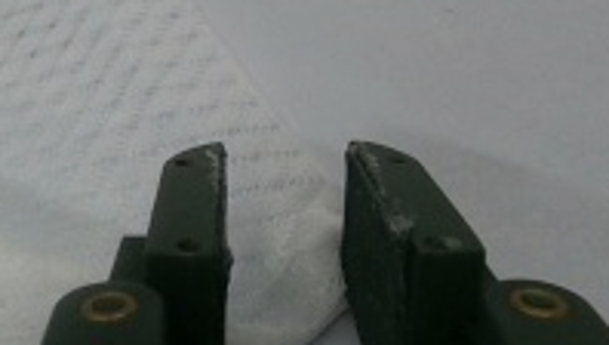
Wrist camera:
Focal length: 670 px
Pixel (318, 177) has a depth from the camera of 11.1 cm.
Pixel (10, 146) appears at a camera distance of 12.8 cm.
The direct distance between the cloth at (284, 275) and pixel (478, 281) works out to 3.1 cm.
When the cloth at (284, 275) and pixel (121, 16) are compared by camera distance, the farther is pixel (121, 16).
